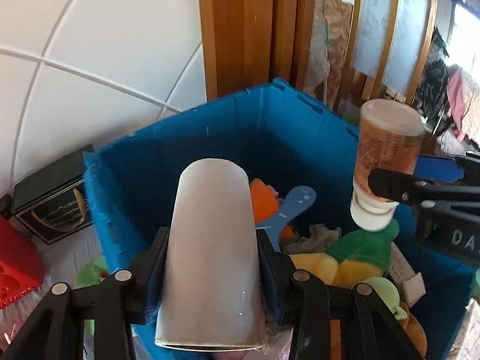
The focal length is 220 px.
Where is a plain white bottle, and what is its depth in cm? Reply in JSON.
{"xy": [211, 251], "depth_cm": 8.9}
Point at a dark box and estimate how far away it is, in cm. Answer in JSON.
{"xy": [53, 196], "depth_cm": 42.8}
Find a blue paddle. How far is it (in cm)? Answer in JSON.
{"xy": [293, 207], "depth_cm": 34.7}
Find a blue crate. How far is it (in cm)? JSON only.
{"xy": [246, 129], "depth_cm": 45.9}
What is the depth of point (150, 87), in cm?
60.6
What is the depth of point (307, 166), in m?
0.427
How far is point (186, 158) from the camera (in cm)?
41.4
